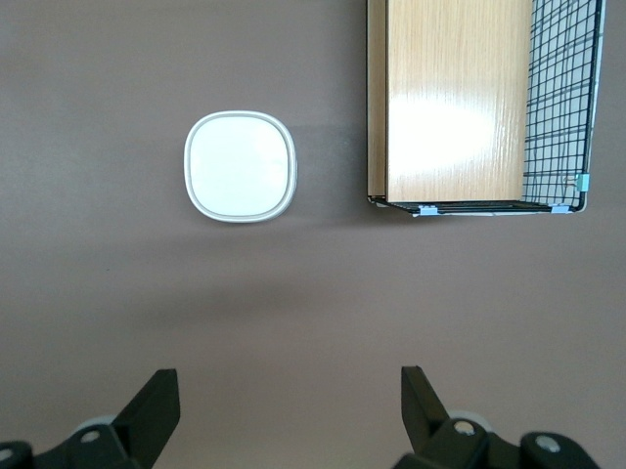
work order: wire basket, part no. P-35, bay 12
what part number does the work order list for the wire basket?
the part number listed is P-35.
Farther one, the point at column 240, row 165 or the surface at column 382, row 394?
The surface at column 382, row 394.
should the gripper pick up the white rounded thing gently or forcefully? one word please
gently
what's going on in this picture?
a gripper's two dark fingers reach in at the bottom over a plain greyish-brown surface, with a white rounded-square object and a wire basket holding a light board or box above.
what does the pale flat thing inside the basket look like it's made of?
light wood or wood-look board
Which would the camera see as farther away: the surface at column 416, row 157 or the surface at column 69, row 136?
The surface at column 69, row 136.
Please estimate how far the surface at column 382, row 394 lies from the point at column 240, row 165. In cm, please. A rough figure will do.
44 cm.
